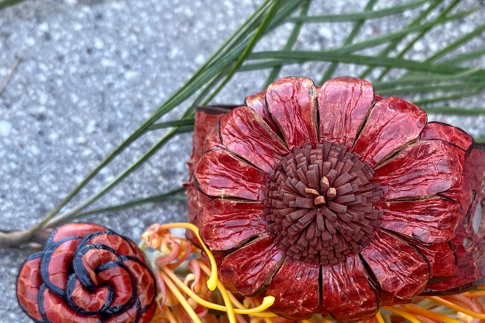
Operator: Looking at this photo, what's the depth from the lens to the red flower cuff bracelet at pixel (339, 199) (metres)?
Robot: 0.191 m
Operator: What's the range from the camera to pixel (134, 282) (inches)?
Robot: 8.4 in
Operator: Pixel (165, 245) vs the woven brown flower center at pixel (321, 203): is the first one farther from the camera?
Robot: Yes
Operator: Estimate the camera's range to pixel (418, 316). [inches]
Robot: 8.7 in
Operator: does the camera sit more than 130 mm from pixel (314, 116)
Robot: Yes
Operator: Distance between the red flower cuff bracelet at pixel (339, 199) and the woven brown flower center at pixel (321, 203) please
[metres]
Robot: 0.004 m
